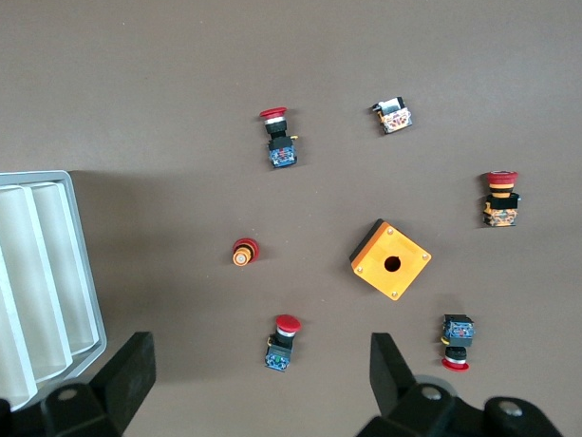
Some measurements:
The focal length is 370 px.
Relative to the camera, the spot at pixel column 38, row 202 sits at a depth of 50 cm.
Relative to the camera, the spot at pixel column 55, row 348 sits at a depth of 49 cm.
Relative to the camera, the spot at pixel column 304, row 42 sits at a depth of 50 cm.
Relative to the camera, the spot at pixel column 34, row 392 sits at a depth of 42 cm.
